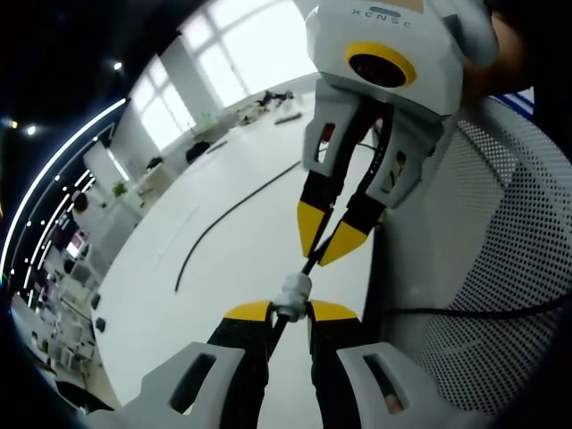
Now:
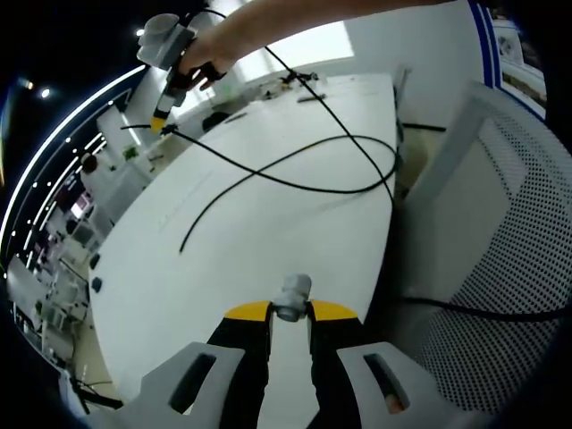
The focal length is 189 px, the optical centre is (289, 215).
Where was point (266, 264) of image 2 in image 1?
[260, 291]
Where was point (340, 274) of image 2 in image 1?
[332, 292]
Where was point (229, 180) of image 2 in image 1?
[216, 212]
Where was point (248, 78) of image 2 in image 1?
[226, 103]
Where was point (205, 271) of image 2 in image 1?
[202, 303]
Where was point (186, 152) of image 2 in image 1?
[174, 184]
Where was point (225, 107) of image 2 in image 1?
[207, 136]
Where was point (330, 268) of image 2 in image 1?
[321, 288]
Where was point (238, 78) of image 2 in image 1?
[216, 104]
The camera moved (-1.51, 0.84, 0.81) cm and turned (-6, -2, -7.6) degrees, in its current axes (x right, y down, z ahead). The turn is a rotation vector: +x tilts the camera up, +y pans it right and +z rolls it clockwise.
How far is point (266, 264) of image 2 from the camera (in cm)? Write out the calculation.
In image 1: (260, 291)
Lens distortion: small
With the camera's turn undone = (260, 291) rotated by (6, 2, 7.6) degrees = (259, 265)
Shift in x = 259 - 266 = -7 px, too small to triangulate
Depth by eye ≈ 29.3 cm
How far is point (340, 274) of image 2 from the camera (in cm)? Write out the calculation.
In image 1: (332, 292)
Lens distortion: too large to triangulate
Depth by eye ≈ 24.3 cm
